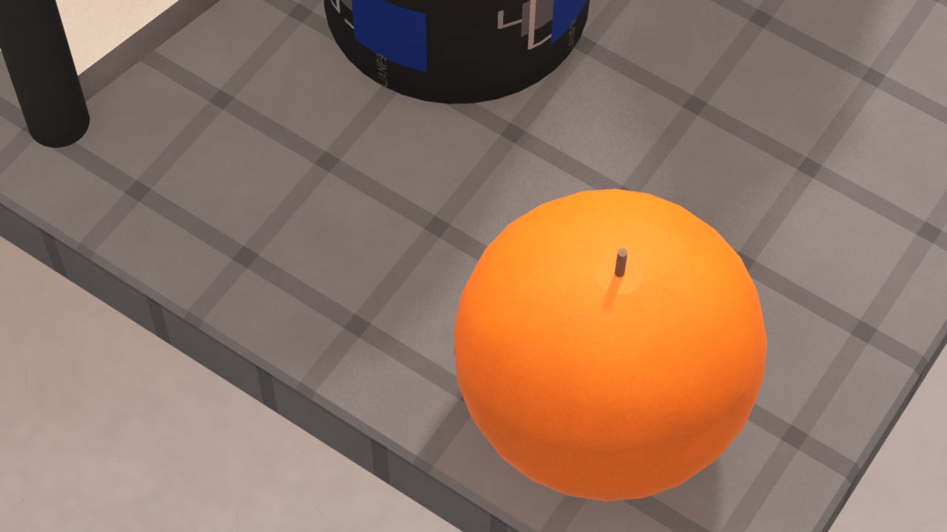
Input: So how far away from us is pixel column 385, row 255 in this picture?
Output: 56.3 cm.
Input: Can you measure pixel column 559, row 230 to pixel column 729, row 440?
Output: 7.0 cm.
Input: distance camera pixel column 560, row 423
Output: 47.3 cm.
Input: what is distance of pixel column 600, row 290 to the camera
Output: 47.1 cm.
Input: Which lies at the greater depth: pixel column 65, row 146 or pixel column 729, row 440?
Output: Pixel column 65, row 146.
